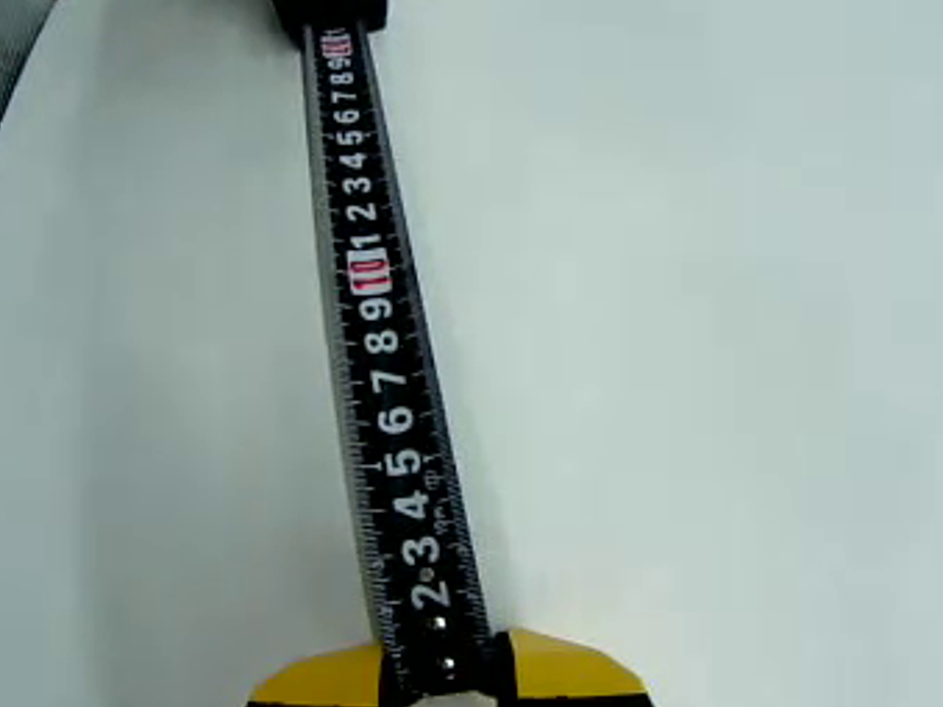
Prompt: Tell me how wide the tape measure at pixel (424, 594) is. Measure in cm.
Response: 2.3

